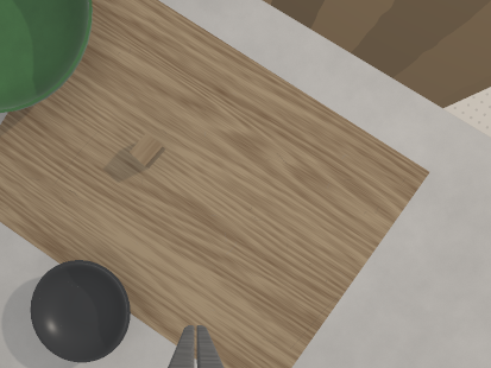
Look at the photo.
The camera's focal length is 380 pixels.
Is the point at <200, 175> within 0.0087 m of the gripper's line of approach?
nope
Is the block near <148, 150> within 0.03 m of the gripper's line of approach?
nope
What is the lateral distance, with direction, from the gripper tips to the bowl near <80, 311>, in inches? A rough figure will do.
left: 5 in
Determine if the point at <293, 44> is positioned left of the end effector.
nope
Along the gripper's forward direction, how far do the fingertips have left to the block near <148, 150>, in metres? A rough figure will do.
0.29 m
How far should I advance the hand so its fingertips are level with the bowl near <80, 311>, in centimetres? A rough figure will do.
27 cm
